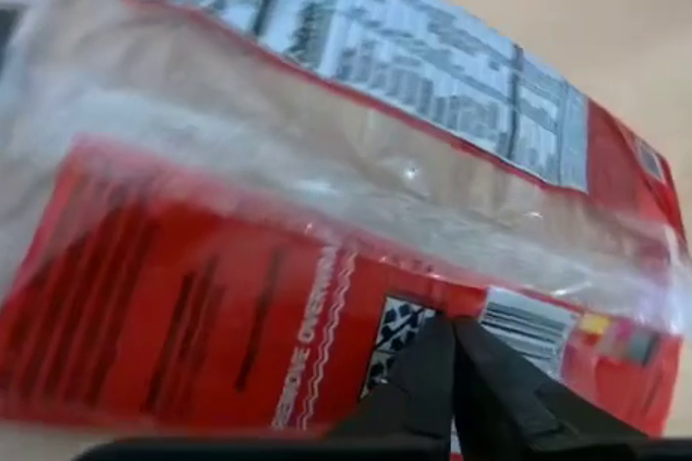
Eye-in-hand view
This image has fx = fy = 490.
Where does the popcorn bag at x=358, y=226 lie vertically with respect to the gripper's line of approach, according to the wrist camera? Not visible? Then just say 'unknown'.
up 3.0 centimetres
